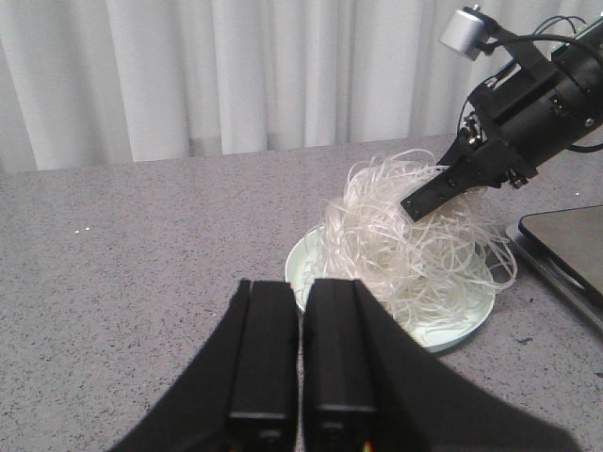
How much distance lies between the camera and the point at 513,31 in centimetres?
72.5

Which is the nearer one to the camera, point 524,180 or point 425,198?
point 524,180

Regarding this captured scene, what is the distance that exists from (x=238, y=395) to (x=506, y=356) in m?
0.337

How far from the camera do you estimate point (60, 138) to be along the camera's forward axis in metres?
0.660

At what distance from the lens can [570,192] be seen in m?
0.581

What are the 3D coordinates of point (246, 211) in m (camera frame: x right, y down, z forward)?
(-0.067, 0.008, 0.554)

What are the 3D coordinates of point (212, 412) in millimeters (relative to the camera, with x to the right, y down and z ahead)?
(-13, 30, 67)

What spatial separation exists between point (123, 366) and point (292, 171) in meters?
0.361

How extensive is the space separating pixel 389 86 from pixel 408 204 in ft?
1.265

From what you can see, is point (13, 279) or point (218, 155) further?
point (218, 155)

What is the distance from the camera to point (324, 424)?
7.5 centimetres

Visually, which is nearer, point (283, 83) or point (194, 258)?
point (194, 258)

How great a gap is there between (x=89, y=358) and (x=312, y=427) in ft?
1.114

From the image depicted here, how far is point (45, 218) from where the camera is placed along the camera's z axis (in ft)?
1.789

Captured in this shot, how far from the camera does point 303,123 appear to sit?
0.728m

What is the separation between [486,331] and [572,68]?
0.207 metres

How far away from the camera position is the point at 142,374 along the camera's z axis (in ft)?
1.137

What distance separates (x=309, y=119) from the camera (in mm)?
713

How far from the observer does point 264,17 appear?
0.653 m

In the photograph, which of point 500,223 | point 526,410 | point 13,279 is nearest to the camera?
point 526,410

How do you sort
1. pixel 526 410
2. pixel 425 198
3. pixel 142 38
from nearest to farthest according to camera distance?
pixel 526 410 < pixel 425 198 < pixel 142 38

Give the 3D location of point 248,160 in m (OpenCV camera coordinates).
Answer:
(-0.080, -0.066, 0.682)

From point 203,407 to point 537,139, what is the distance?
309mm
